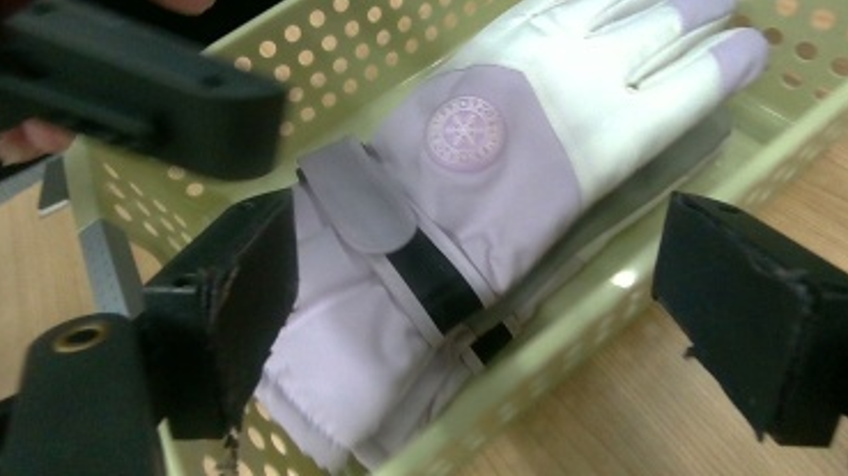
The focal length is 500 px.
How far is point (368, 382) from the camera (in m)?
0.149
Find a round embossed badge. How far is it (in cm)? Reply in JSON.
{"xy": [465, 127], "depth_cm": 18.4}
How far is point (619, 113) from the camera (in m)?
0.174
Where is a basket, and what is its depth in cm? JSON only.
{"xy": [350, 40], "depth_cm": 27.6}
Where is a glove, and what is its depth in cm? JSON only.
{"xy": [607, 63], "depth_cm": 18.5}
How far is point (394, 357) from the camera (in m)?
0.153
